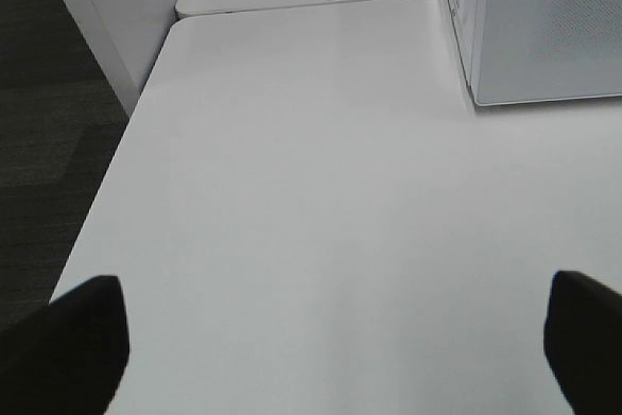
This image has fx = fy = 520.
What lateral correction lines the TCP up with the microwave at pixel 559,21?
=> Right 0.189m.
fingertips to the microwave at pixel 559,21, forward component along the gripper's axis only?
=> 0.350m.
